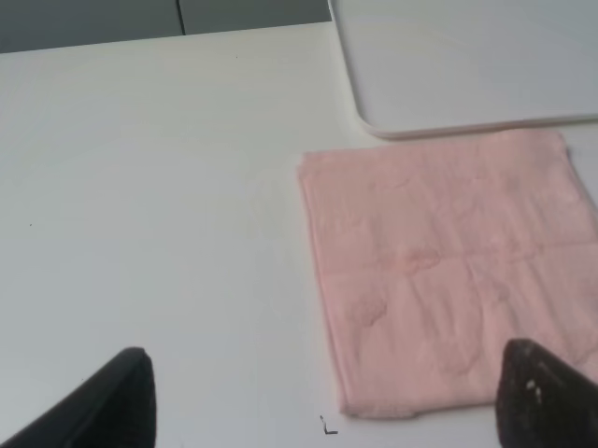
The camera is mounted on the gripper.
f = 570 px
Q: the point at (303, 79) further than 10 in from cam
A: Yes
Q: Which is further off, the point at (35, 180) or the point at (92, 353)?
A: point at (35, 180)
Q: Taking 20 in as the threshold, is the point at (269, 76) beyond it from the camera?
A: Yes
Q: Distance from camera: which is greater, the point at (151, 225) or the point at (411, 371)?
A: point at (151, 225)
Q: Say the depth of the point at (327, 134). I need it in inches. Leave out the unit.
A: 21.4
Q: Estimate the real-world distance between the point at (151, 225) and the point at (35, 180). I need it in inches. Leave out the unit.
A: 4.8
